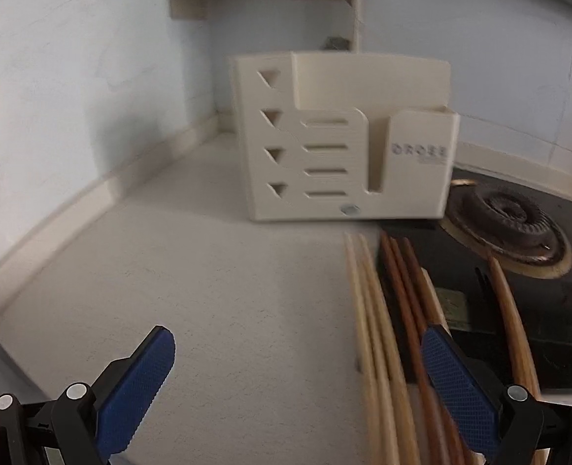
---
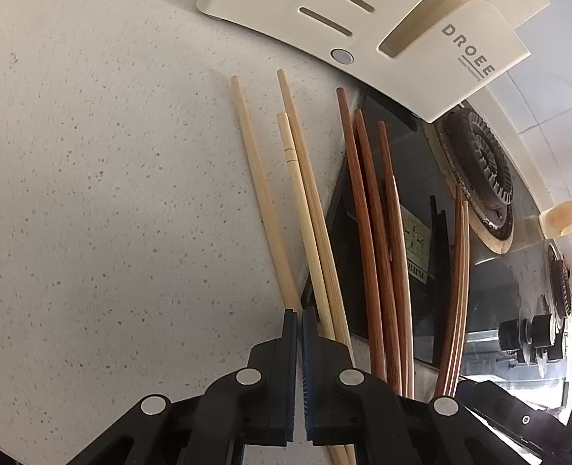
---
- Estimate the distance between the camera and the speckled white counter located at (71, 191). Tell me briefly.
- Around 9.7 centimetres.
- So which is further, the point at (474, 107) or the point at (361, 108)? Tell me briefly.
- The point at (474, 107) is deeper.
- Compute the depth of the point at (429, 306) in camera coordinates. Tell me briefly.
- I'd estimate 17.4 centimetres.
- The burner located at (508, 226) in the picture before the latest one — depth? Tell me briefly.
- Its depth is about 25.7 centimetres.
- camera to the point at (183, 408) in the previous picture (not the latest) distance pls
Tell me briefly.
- Around 15.6 centimetres.
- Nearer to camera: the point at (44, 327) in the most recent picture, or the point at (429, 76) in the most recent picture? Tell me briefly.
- It's the point at (44, 327) in the most recent picture.
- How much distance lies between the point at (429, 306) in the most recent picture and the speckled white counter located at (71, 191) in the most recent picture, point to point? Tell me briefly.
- The distance is about 20.2 centimetres.
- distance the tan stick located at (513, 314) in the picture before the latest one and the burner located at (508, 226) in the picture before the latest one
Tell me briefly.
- Approximately 11.8 centimetres.
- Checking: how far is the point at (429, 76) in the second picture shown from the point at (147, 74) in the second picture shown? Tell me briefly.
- roughly 18.4 centimetres
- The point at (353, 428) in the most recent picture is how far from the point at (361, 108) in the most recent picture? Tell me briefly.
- 19.4 centimetres
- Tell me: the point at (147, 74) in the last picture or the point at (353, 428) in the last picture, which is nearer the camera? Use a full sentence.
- The point at (353, 428) in the last picture is closer to the camera.
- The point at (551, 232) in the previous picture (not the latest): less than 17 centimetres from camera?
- No
